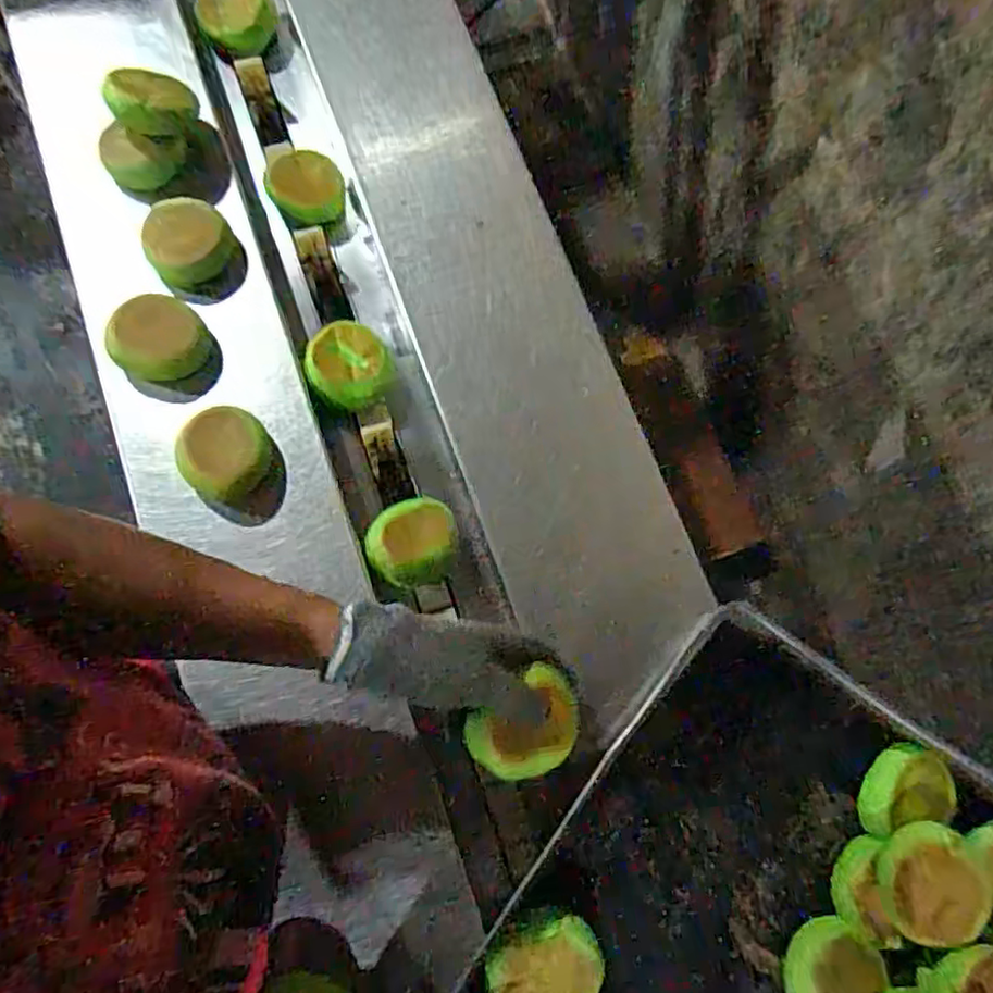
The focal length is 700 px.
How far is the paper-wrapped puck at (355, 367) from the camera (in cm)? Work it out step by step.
Endpoints: (349, 320), (349, 414)
True size: about 9.0 cm
Apparent size = 414 - 320 = 94 px
Depth = focal length * true size / apparent size = 700 * 9.0 / 94 = 67.0 cm
